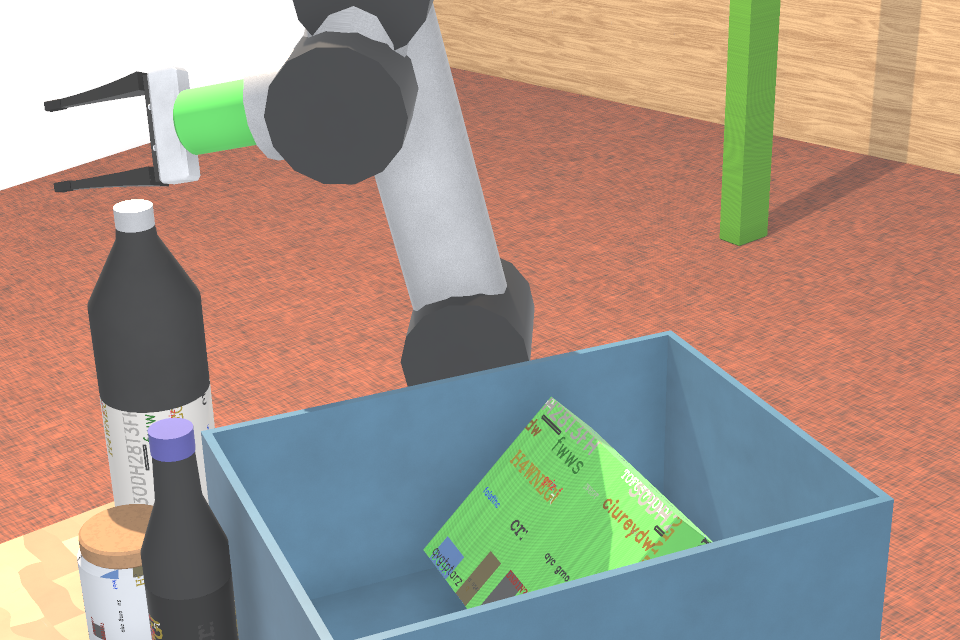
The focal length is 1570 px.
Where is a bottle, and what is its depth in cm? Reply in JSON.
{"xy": [184, 546], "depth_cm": 105.5}
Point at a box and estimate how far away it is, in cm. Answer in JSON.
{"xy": [555, 515], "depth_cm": 116.4}
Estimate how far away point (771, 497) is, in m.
1.19
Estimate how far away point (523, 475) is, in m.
1.22
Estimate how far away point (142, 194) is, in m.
4.07
